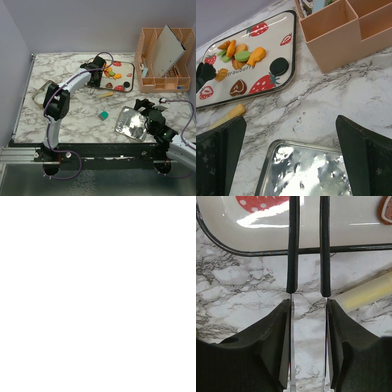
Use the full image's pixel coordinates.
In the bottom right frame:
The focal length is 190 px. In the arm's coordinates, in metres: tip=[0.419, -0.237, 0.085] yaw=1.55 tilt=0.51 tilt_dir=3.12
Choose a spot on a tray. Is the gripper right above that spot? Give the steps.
Tray: at (379, 248)
Spot straight below the gripper: (312, 275)
Error right in the picture ≈ 0.065 m
Error up in the picture ≈ 0.033 m
Picture right, in the arm's axes = (cos(yaw), sin(yaw)) = (cos(1.55), sin(1.55)) = (0.021, 1.000)
Picture up, in the arm's axes = (-sin(yaw), cos(yaw)) = (-1.000, 0.021)
Move = error right * picture right + error up * picture up = 0.065 * (0.021, 1.000) + 0.033 * (-1.000, 0.021) = (-0.032, 0.066) m
Target = tip + move = (0.419, -0.237) + (-0.032, 0.066) = (0.387, -0.171) m
Length of the move = sqrt((-0.032)^2 + 0.066^2) = 0.073 m
Lined up (within 0.02 m)? 0.073 >= 0.02, so no
